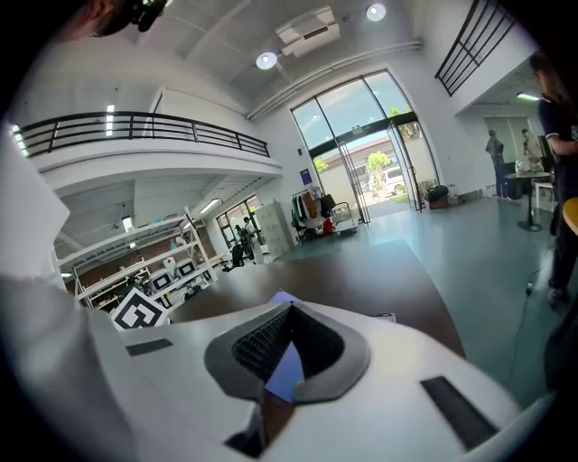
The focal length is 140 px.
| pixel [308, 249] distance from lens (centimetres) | 358.5 |
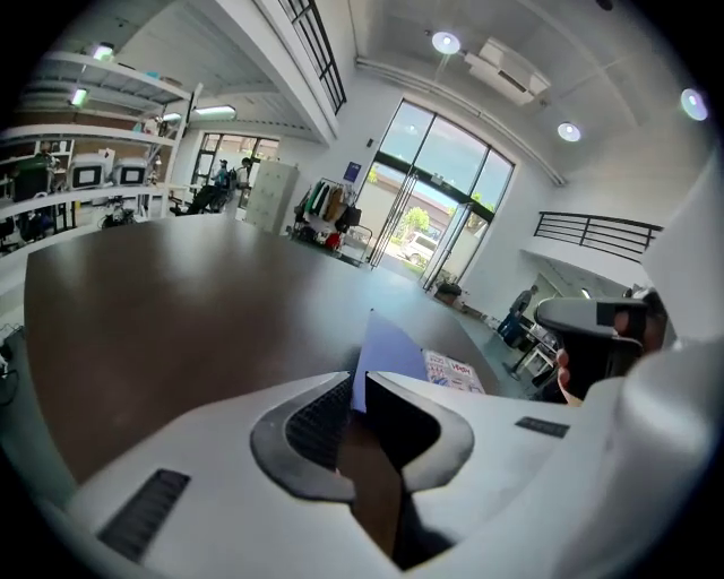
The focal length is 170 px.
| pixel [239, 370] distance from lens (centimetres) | 17.6 |
